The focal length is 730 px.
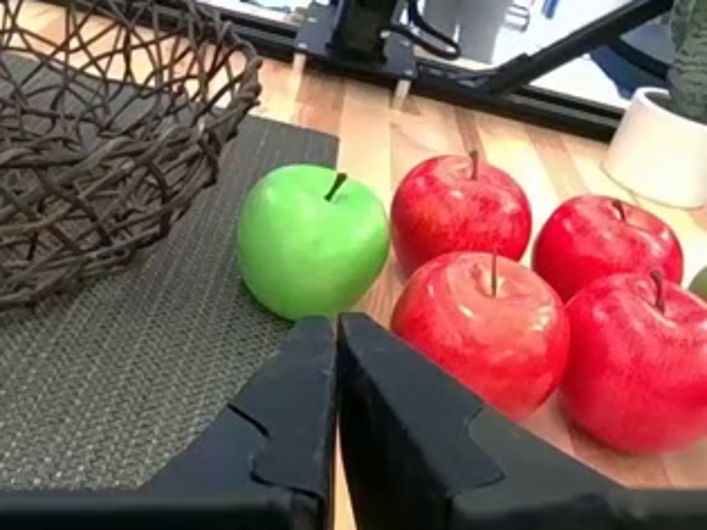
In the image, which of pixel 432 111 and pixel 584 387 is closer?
pixel 584 387

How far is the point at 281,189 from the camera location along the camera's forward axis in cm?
36.0

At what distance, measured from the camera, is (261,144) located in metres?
0.548

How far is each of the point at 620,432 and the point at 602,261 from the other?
100mm

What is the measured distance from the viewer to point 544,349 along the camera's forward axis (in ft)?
1.058

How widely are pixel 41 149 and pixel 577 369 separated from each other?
1.112ft

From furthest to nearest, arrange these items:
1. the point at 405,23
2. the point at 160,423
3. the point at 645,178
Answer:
1. the point at 405,23
2. the point at 645,178
3. the point at 160,423

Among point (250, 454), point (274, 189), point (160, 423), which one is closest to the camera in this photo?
point (250, 454)

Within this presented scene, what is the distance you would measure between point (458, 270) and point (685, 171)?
16.41 inches

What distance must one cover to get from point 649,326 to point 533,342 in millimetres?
60

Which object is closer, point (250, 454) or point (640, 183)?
point (250, 454)

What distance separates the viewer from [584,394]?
355mm

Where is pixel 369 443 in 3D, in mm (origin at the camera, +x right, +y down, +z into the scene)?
(1, 20, 86)

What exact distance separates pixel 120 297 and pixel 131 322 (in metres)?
0.019

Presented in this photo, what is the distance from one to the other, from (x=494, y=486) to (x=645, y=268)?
382 mm

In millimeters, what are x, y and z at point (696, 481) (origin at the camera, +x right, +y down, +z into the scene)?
(160, 102, 371)

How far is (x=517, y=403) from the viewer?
1.063 ft

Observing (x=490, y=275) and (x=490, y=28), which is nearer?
(x=490, y=275)

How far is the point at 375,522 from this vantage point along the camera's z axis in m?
0.086

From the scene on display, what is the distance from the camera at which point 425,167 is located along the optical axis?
43.3 cm

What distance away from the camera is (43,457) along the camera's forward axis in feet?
0.883

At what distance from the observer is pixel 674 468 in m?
0.374

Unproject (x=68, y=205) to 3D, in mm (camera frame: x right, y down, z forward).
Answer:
(-102, -21, 248)
